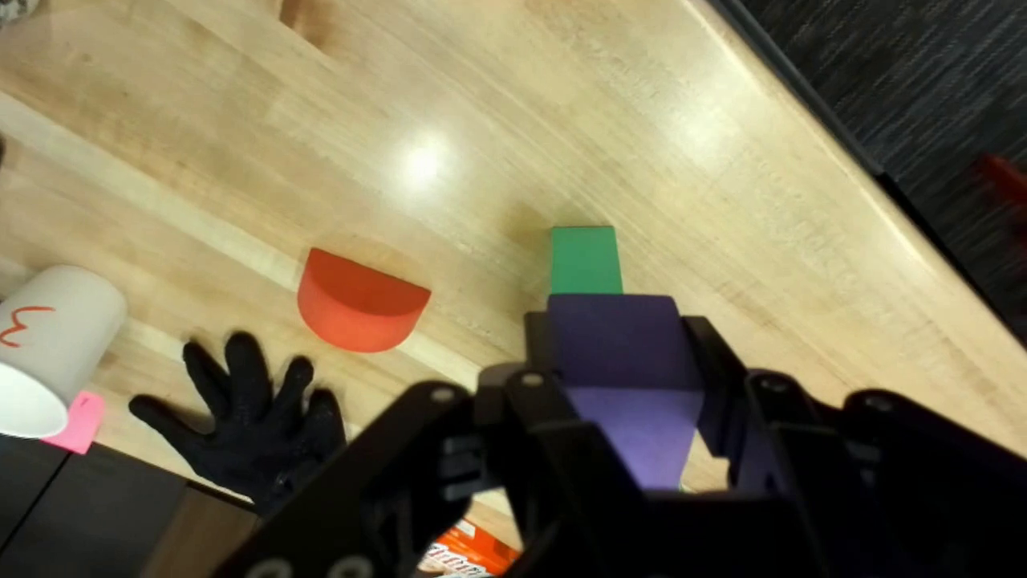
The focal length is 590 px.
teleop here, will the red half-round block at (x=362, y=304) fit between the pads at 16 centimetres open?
yes
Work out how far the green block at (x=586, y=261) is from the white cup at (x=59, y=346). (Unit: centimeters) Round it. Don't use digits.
thirty-two centimetres
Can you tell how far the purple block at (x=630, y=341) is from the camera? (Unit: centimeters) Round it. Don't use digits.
fifteen centimetres
